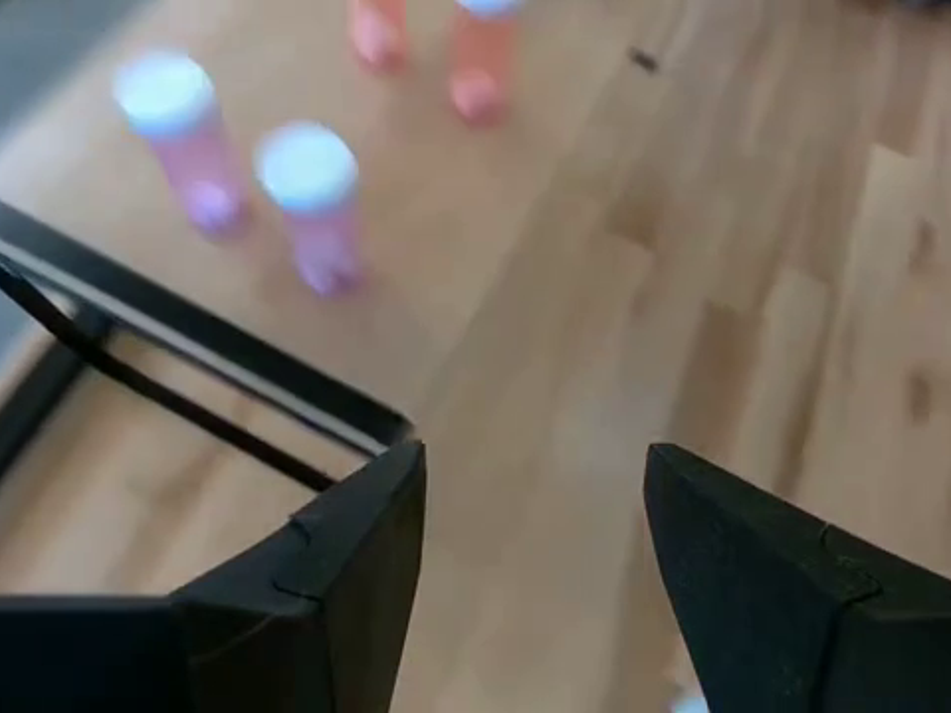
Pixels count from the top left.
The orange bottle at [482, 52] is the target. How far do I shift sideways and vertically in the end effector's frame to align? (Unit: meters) You'd move 0.014 m left and 0.083 m up.
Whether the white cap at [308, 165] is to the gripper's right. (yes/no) No
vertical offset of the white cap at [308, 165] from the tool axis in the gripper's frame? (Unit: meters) The up/down move of the end effector in its own frame that lines it up with the white cap at [308, 165] is 0.046 m up.
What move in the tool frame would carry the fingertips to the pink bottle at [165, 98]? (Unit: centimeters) Move 10.5 cm left, 6.4 cm up and 10.4 cm forward.
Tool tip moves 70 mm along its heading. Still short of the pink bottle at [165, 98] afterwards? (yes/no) Yes
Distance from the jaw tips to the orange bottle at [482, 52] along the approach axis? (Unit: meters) Approx. 0.175 m.
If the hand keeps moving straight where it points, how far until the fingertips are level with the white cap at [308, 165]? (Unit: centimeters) Around 9.6 cm forward.
